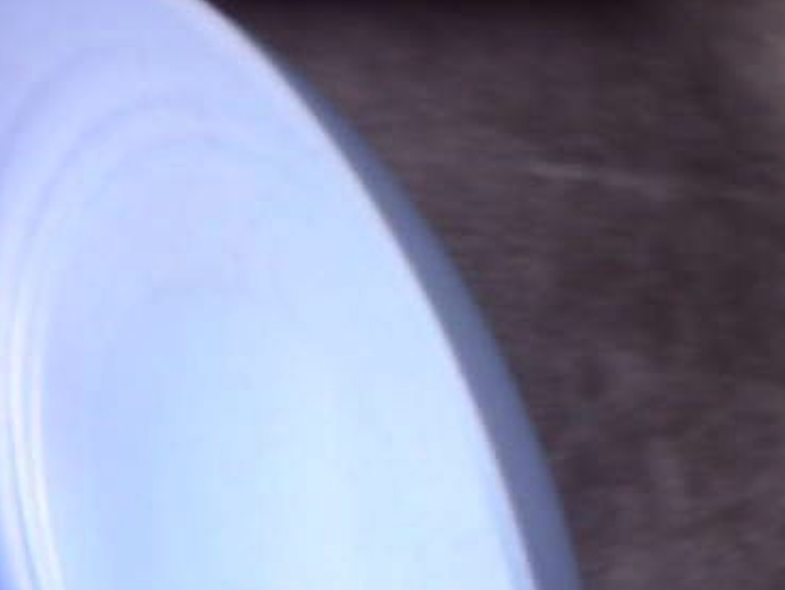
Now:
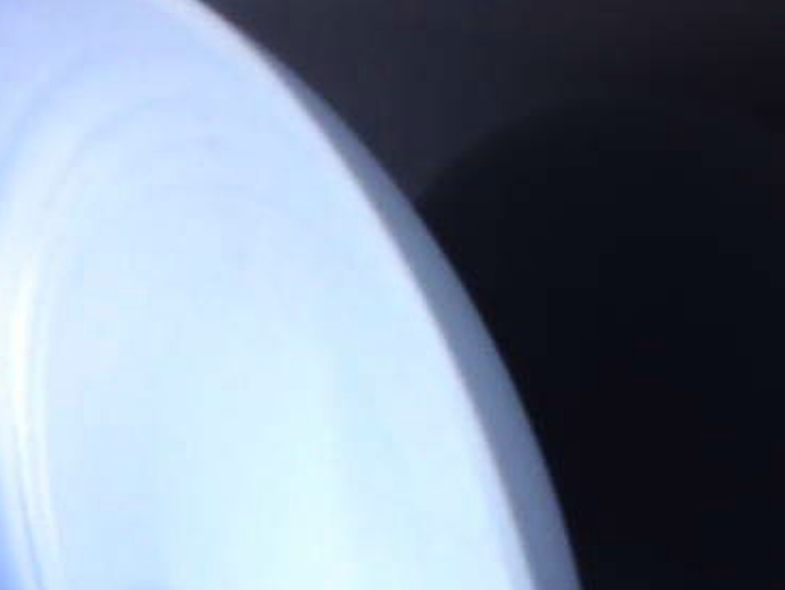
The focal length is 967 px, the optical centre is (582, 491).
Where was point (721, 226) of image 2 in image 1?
out of view
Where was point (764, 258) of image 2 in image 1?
out of view
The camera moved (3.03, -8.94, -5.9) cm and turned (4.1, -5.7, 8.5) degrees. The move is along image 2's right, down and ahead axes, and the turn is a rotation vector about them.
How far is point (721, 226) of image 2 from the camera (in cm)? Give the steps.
Same point in image 1: out of view, so can't triangulate
Depth ≈ 14.5 cm
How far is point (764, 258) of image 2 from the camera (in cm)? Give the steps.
Same point in image 1: out of view, so can't triangulate
Depth ≈ 14.2 cm
